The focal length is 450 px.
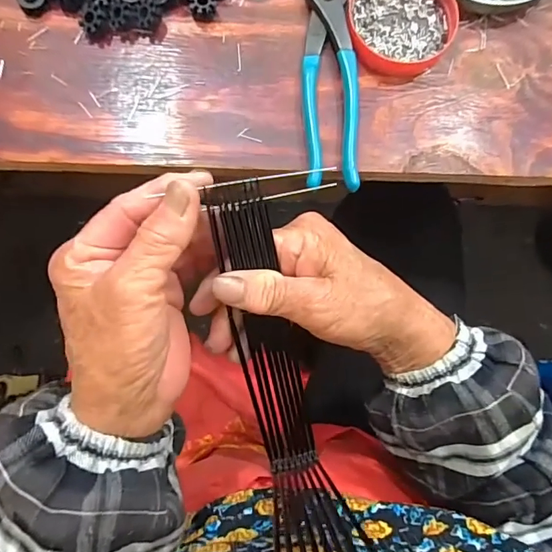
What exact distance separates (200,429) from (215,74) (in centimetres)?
34.3

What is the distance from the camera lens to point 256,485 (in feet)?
1.087

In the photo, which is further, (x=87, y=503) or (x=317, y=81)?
(x=317, y=81)

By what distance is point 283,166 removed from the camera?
329 mm

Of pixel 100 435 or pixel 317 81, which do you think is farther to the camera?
pixel 317 81

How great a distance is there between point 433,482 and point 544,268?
1.021 metres

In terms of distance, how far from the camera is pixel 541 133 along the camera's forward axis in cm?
33.9

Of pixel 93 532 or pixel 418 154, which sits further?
pixel 418 154

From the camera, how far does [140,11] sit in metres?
0.325

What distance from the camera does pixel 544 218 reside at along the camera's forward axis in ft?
3.613

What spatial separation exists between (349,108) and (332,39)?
0.184ft

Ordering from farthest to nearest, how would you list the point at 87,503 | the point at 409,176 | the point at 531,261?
1. the point at 531,261
2. the point at 409,176
3. the point at 87,503

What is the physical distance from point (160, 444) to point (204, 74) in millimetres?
256

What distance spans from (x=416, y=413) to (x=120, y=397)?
0.555 ft

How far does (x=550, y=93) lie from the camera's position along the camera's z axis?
0.344 metres

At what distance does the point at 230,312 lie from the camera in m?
0.268

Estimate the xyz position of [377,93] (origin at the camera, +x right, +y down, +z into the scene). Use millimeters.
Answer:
(75, -135, 334)

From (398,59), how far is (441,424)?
260mm

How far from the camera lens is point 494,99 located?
1.123ft

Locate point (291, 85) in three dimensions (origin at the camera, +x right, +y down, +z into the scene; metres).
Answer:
(0.012, -0.140, 0.334)

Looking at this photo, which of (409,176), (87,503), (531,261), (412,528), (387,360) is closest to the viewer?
(87,503)

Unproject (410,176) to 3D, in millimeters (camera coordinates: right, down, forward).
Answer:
(98, -72, 327)

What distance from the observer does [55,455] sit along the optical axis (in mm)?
208
